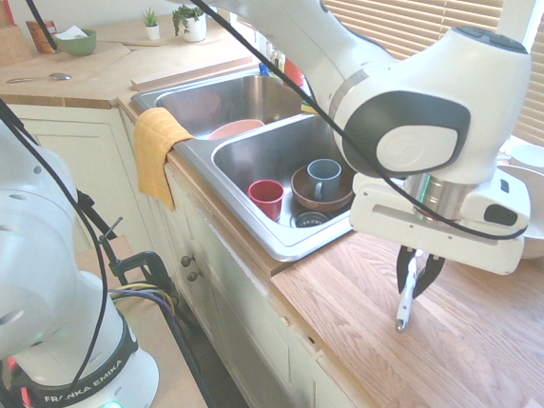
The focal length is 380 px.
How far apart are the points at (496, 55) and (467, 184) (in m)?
0.12
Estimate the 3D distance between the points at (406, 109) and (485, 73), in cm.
7.2
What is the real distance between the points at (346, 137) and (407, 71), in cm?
7.3
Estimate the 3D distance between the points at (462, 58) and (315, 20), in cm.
14.1
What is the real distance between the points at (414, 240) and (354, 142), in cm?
19.4
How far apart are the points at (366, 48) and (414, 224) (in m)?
0.20
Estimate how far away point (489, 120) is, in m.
0.32
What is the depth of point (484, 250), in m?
0.42
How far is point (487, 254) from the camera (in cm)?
41.7
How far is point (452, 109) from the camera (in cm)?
30.3
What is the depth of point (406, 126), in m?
0.30
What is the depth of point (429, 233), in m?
0.43
